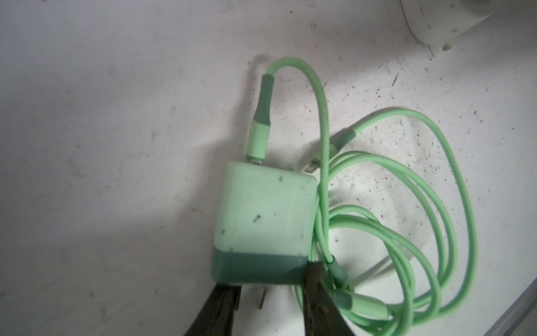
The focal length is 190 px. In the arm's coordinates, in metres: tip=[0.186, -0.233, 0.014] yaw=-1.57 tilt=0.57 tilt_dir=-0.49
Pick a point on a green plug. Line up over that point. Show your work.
Green plug: at (263, 215)
Going straight down, the gripper lands at: (261, 265)
Gap right in the image ≈ -0.007 m
Gap up in the image ≈ 0.032 m
Image right, in the arm's axes = (cos(yaw), sin(yaw)) = (cos(-1.57), sin(-1.57)) = (0.001, -1.000)
Image up, in the arm's axes = (-sin(yaw), cos(yaw)) = (1.000, 0.001)
Move = gap right · image right + gap up · image up = -0.007 · (0.001, -1.000) + 0.032 · (1.000, 0.001) = (0.032, 0.007) m
Goal = tip + move = (0.186, -0.233) + (0.032, 0.007) = (0.218, -0.226) m
Distance to move = √(0.032² + 0.007²) = 0.033 m
Lined up to begin with (within 0.02 m)? 0.033 ≥ 0.02, so no
